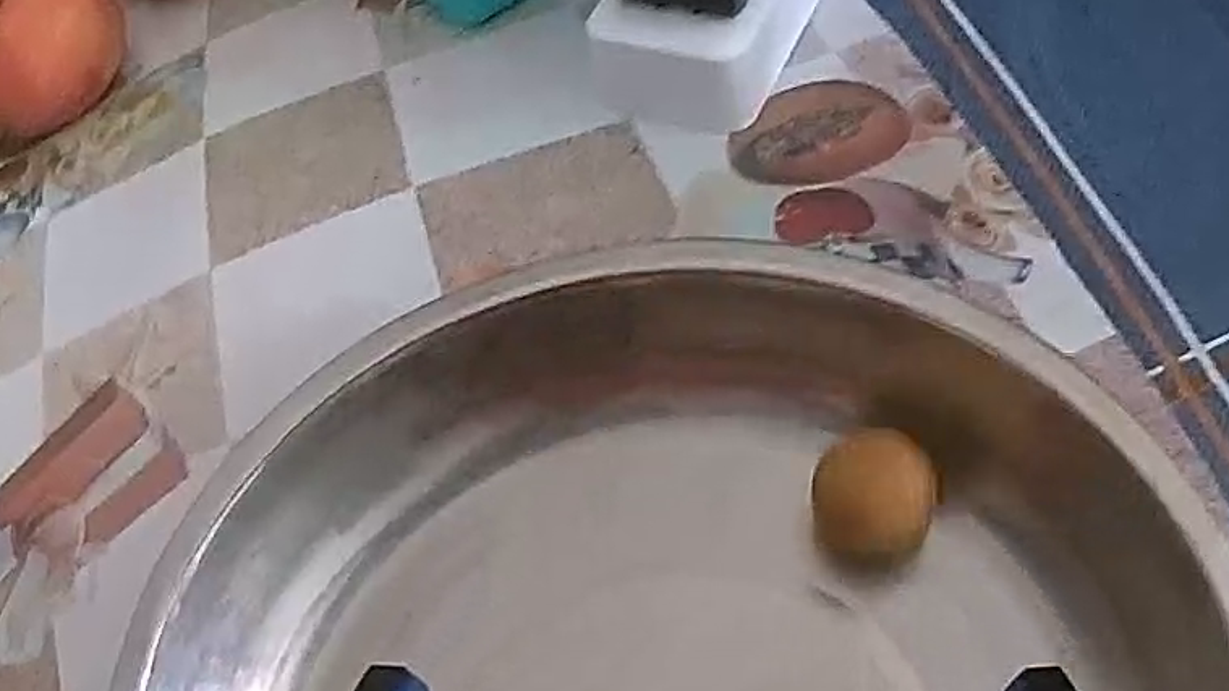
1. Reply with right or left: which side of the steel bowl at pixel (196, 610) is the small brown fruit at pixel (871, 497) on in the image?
right
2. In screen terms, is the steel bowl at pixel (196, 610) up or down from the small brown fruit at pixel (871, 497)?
down
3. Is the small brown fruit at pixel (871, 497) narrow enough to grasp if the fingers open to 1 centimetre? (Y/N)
N
